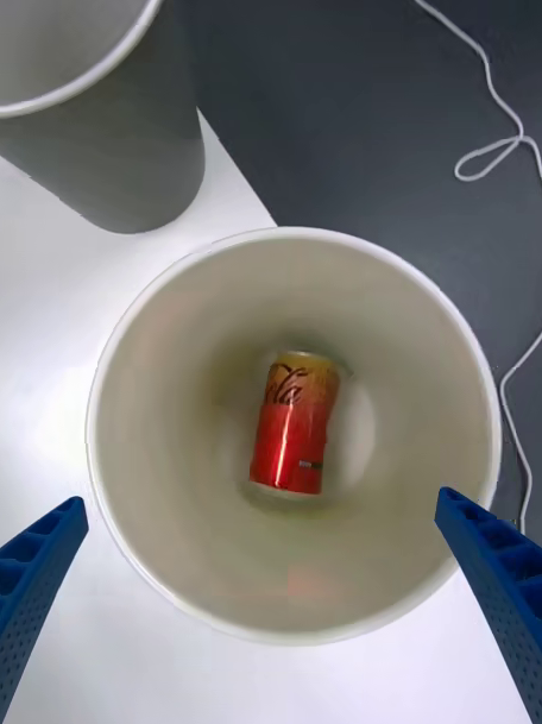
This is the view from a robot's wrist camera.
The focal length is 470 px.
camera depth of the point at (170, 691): 0.432 m.
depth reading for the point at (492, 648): 0.423 m.
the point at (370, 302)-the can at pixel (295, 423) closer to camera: The point at (370, 302).
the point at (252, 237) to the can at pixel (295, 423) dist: 0.179 m.
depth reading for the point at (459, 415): 0.264 m.
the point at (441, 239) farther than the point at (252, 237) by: 0.967 m.
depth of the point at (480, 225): 1.215 m.
